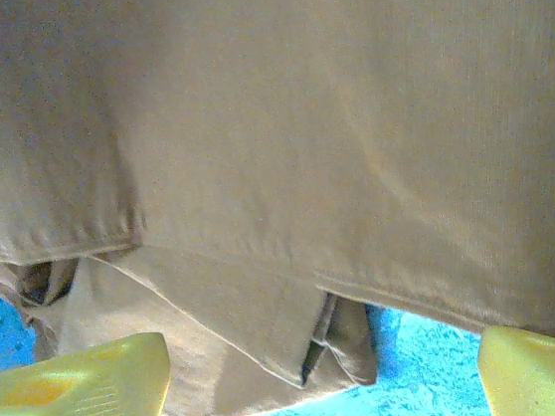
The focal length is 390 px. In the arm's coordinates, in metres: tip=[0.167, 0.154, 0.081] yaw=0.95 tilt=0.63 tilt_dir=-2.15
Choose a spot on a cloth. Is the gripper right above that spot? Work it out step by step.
Cloth: pixel (403, 136)
Where the gripper would land: (409, 255)
Gap right in the picture ≈ -0.009 m
Gap up in the picture ≈ 0.038 m
Picture right, in the arm's axes = (cos(yaw), sin(yaw)) = (cos(0.95), sin(0.95)) = (0.582, 0.813)
Picture up, in the arm's axes = (-sin(yaw), cos(yaw)) = (-0.813, 0.582)
Move = gap right * picture right + gap up * picture up = -0.009 * (0.582, 0.813) + 0.038 * (-0.813, 0.582) = (-0.036, 0.015) m
New position = tip + move = (0.167, 0.154) + (-0.036, 0.015) = (0.131, 0.169) m
Distance to move = sqrt((-0.036)^2 + 0.015^2) = 0.039 m
Lined up (within 0.02 m)? 0.039 >= 0.02, so no
